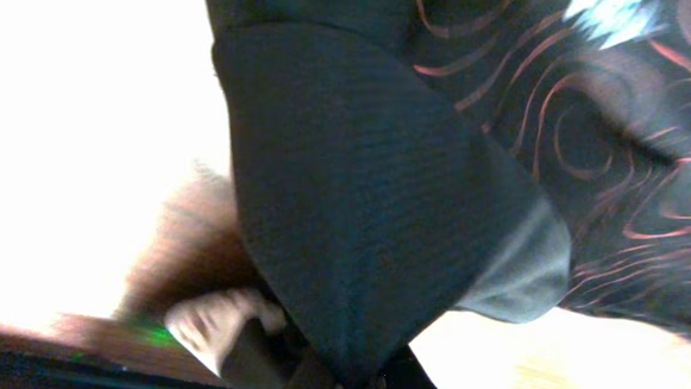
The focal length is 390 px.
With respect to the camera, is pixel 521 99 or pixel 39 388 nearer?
pixel 521 99

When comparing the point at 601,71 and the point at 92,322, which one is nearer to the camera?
the point at 601,71

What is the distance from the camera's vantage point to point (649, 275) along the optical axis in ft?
0.787

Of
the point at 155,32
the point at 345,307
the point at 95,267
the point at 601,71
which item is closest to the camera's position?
the point at 345,307

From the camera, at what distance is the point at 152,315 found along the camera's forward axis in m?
0.203

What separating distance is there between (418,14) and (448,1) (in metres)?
0.011

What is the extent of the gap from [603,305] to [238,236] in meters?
0.241

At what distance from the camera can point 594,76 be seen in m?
0.160

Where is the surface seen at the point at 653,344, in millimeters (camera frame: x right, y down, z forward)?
(241, 117, 292)

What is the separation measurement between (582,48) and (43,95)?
20.0 cm

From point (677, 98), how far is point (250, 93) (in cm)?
18.5

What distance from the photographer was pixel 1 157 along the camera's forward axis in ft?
0.471

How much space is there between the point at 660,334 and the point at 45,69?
0.401 metres

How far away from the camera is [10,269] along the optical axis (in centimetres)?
17.5

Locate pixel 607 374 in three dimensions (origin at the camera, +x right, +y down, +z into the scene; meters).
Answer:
(0.217, 0.149, 0.312)

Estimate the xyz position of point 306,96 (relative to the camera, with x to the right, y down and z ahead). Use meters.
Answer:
(-0.013, -0.033, 0.132)

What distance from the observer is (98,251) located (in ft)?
0.574

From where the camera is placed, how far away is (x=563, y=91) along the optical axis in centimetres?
16.4

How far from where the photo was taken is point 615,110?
0.561 ft

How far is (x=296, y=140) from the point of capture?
12.8cm

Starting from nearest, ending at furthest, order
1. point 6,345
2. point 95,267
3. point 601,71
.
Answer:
point 601,71 → point 95,267 → point 6,345

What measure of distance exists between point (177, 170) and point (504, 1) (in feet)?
0.453

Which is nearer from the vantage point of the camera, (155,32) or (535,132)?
(155,32)
